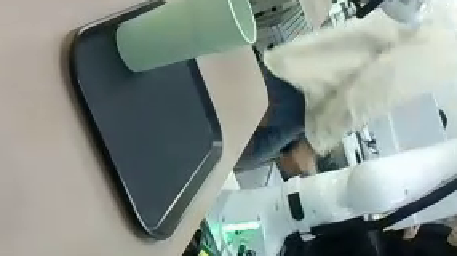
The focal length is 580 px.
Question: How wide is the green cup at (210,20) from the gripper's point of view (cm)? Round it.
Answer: That'd be about 7 cm.

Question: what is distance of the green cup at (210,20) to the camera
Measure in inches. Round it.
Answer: 26 in from the camera.

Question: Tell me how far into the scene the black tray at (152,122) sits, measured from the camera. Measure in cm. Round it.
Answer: Its depth is about 77 cm.

